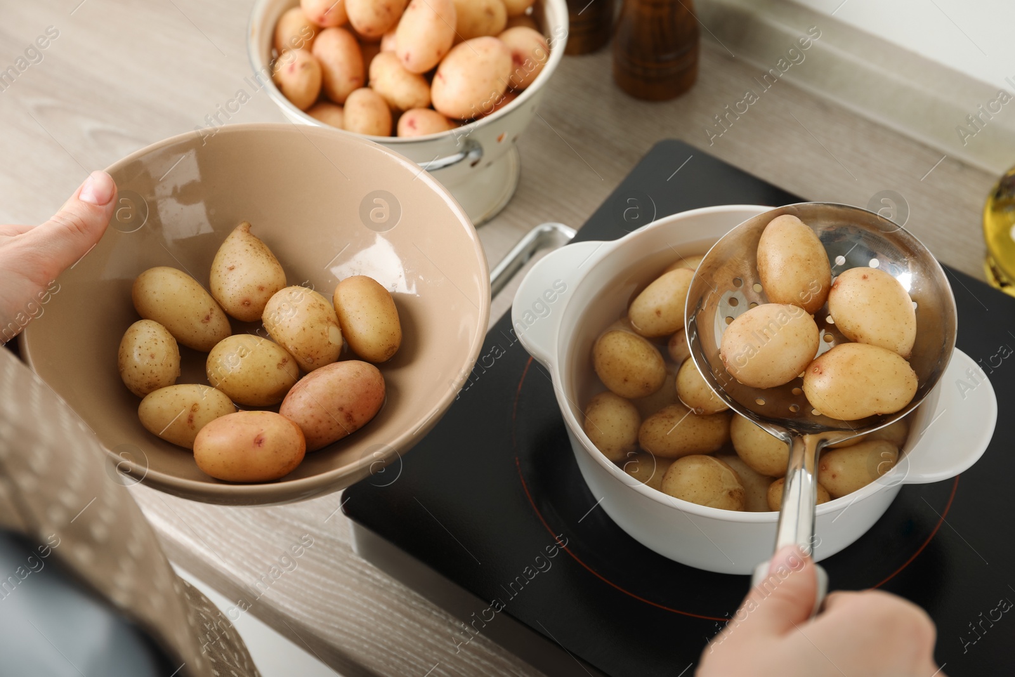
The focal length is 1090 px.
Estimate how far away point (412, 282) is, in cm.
64.4
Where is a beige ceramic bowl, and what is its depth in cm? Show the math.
Position in the image: (314, 247)
Edges: (25, 332), (480, 250)
Apparent size = √((480 - 25)² + (332 - 250)²) = 462 px
Physical size ≈ 26.7 cm
Distance from the camera = focal length × physical size / apparent size = 1090 × 26.7 / 462 = 63.0 cm
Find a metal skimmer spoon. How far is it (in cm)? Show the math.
Position in the image: (790, 403)
Edges: (753, 583), (847, 205)
Apparent size = √((847 - 753)² + (583 - 205)²) = 390 px
Physical size ≈ 20.9 cm
Distance from the camera = focal length × physical size / apparent size = 1090 × 20.9 / 390 = 58.4 cm
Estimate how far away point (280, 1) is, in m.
0.843
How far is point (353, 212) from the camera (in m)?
0.657
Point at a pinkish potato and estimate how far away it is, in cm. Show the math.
Position in the image: (250, 446)
Edges: (194, 450), (306, 443)
Apparent size = √((306 - 194)² + (450 - 443)²) = 112 px
Physical size ≈ 5.6 cm
Distance from the camera = focal length × physical size / apparent size = 1090 × 5.6 / 112 = 54.5 cm
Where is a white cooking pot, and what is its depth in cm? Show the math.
Position in the image: (674, 522)
Edges: (516, 302), (946, 477)
Apparent size = √((946 - 516)² + (477 - 302)²) = 464 px
Physical size ≈ 25.1 cm
Distance from the camera = focal length × physical size / apparent size = 1090 × 25.1 / 464 = 59.0 cm
